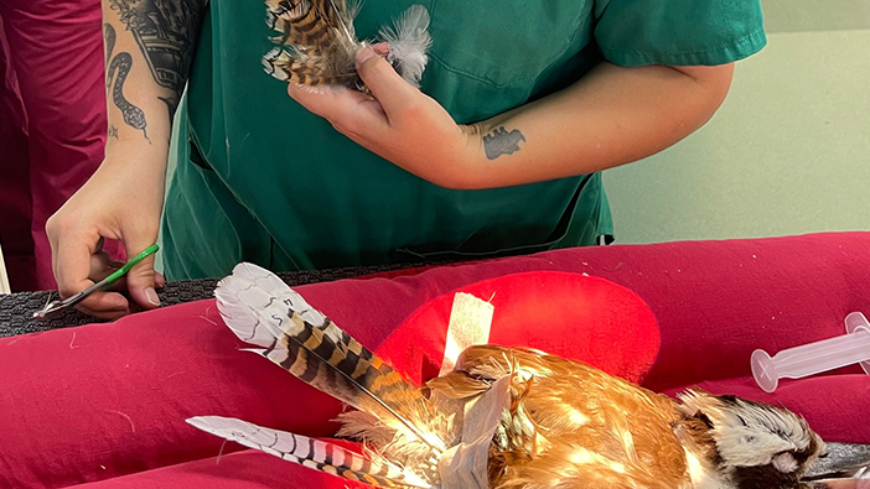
* **the banded tail feather seen at x=312, y=453 actual length (cm):** 15
* **true distance the green-handled scissors seen at x=93, y=287 to the banded tail feather seen at x=312, y=453 (cm):** 21
